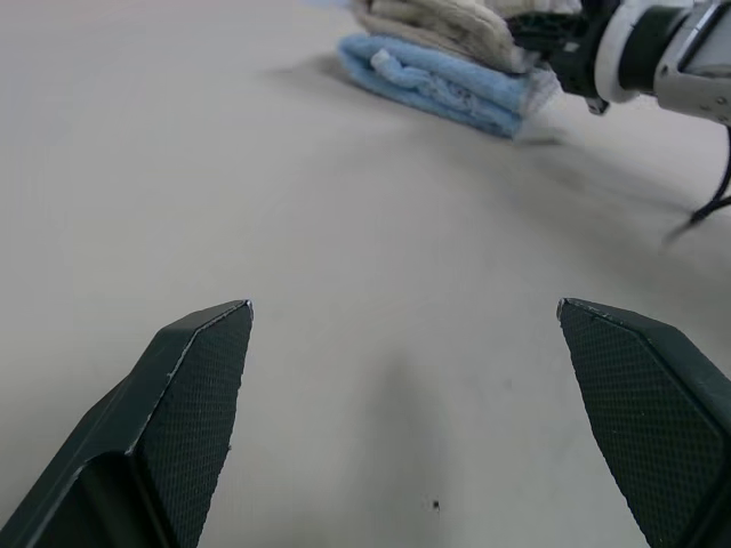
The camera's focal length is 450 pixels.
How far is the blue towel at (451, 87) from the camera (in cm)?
35.5
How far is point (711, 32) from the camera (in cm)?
23.3
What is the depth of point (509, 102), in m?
0.317
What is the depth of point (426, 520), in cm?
10.9
